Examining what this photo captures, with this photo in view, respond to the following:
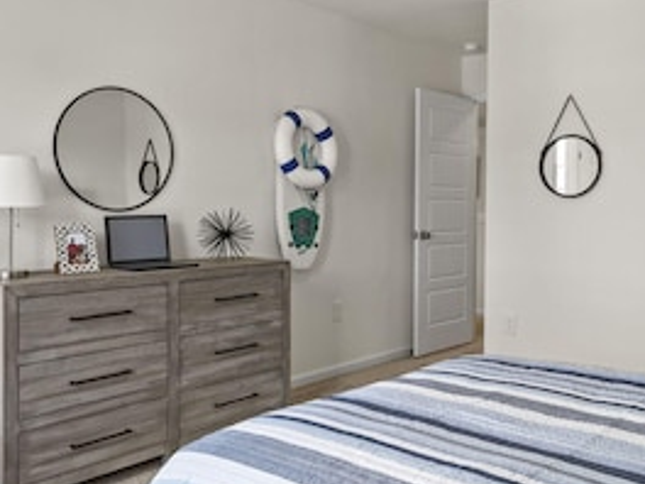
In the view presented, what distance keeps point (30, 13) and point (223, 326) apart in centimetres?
166

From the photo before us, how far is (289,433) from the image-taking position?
1557 mm

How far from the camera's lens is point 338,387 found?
14.7 ft

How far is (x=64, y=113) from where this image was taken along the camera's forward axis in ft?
10.7

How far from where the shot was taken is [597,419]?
1.59 meters

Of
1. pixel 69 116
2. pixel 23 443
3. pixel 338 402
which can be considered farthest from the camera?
pixel 69 116

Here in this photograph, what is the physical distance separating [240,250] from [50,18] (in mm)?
1559

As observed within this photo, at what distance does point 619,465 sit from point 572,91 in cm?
285

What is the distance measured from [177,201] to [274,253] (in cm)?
76

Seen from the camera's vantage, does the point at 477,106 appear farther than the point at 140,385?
Yes

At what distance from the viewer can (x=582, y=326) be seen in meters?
3.72

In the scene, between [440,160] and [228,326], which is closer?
[228,326]

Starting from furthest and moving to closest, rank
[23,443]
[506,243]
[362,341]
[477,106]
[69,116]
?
1. [477,106]
2. [362,341]
3. [506,243]
4. [69,116]
5. [23,443]

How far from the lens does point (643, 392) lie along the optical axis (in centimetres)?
183

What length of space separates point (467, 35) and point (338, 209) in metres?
1.66

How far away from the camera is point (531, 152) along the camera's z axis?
3.93 meters

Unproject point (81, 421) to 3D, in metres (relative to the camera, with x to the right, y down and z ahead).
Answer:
(-0.95, 0.72, 2.88)

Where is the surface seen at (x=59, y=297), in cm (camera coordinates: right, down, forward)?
(-101, 21, 278)

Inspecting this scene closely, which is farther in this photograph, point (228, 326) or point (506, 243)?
point (506, 243)

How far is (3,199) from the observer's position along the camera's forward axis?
2.77 metres

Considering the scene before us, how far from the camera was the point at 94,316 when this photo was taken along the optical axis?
2893mm

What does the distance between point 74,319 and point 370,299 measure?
2474mm

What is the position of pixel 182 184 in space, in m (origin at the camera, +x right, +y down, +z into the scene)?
(-0.74, -0.31, 3.76)
